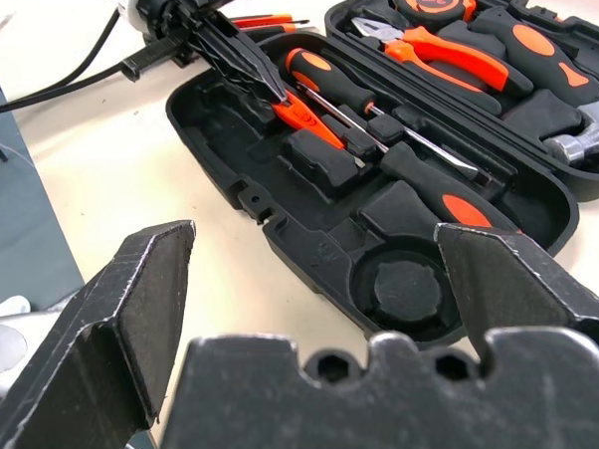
1. Estimate how far from the lens pixel column 189, row 210 is. Give it in cm. No need to be exact.
26
2. Who's closer to the camera, pixel column 166, row 361 or pixel column 543, row 217?
pixel column 166, row 361
3. Tell me the distance between pixel column 588, row 269 and pixel column 292, row 172. Give it in cm. No need to be exact.
18
4. depth of pixel column 292, row 172
Give it in cm. No need to be exact.
26
5. At what distance from the camera does pixel column 588, row 269 appear? Give it in cm. No need to be exact.
22
6. Which is at a greater distance from the camera, pixel column 65, row 202 or pixel column 491, row 194?
pixel column 65, row 202
